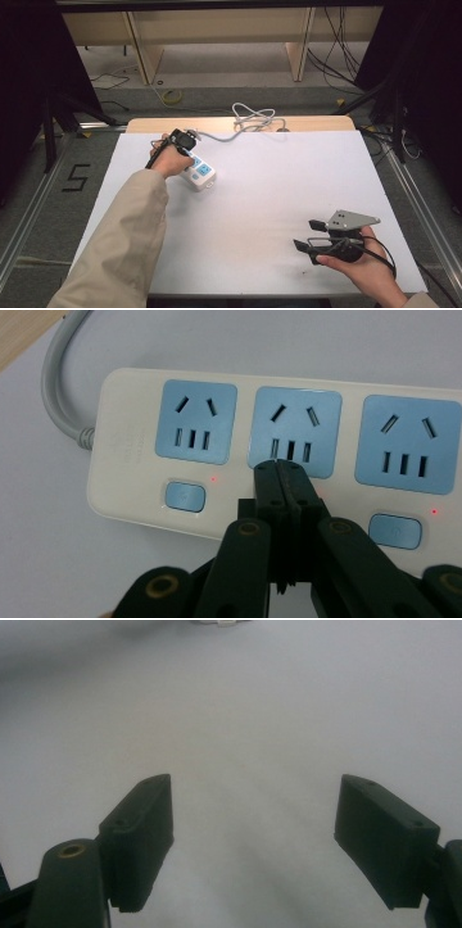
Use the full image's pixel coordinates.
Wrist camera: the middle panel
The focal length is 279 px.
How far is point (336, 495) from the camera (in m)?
0.11
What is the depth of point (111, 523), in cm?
15.7
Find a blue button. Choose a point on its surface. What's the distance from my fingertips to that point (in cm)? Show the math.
Where the fingertips would meet: pixel (279, 480), depth ≈ 11.2 cm
Blue button: pixel (184, 497), depth ≈ 11.8 cm
Ahead = object depth − fingertip depth = 11.8 − 11.2 = 0.6 cm
Right of the fingertips ≈ -4.0 cm
Down from the fingertips ≈ 0.7 cm
Total distance = √(ahead² + right² + down²) = √(0.6² + (-4.0)² + 0.7²) = 4.1 cm
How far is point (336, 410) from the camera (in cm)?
10.7
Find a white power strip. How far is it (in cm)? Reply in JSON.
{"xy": [297, 458], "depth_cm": 10.9}
